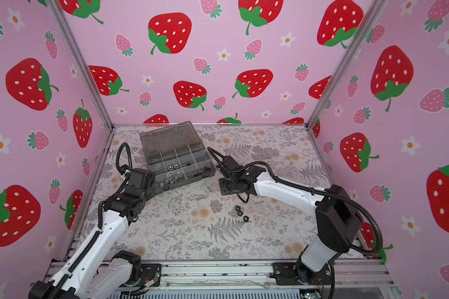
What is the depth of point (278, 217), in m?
0.89
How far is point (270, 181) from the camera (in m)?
0.58
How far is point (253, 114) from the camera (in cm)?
121.7
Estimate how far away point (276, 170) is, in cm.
105.0
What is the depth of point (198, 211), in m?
0.91
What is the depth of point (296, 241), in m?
0.83
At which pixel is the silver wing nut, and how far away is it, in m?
(169, 181), 0.982 m
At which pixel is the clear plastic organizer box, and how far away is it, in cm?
(178, 156), 102.2 cm
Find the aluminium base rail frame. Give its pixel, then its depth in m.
(178, 282), 0.744 m
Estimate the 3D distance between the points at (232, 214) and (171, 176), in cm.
33.0
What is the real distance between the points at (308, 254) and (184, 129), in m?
0.83
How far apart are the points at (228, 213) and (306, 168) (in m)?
0.47
